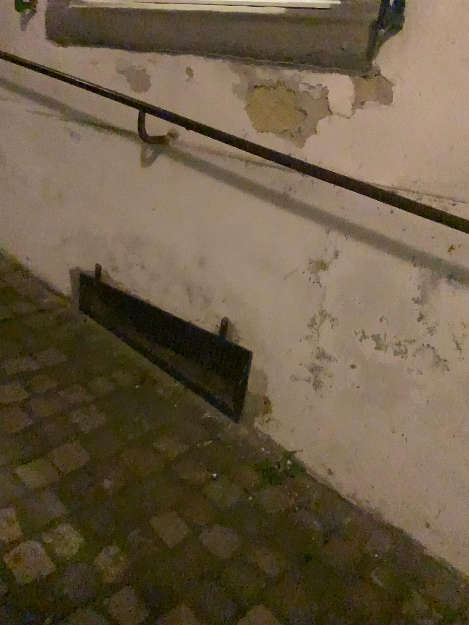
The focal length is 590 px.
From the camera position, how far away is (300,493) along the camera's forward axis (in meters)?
1.57

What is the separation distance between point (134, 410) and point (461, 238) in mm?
1017

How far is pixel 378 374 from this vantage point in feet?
4.74

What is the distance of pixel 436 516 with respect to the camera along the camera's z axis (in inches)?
56.7

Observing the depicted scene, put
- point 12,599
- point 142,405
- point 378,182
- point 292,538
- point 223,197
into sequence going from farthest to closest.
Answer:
point 142,405
point 223,197
point 292,538
point 378,182
point 12,599

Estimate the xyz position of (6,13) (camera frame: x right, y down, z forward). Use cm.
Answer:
(-80, -104, 206)

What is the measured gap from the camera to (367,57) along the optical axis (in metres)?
1.28

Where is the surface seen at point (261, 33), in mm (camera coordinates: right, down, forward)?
(65, -662, 1407)

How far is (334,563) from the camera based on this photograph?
1.40 meters

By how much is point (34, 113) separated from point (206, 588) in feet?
5.42

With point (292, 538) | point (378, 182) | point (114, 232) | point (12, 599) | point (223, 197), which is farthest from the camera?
point (114, 232)

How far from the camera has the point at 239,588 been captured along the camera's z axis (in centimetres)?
128

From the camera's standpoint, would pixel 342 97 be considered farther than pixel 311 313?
No

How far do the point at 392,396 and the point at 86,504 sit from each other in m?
0.78

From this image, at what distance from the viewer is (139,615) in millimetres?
1178

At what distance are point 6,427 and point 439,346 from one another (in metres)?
1.12

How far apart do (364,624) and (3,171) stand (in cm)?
196

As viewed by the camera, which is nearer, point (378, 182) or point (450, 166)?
point (450, 166)

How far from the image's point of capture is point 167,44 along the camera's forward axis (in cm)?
161

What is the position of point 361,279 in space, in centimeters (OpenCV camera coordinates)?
(30, -8, 141)

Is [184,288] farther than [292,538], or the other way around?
[184,288]

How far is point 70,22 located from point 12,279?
3.12ft

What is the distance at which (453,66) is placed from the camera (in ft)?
3.87
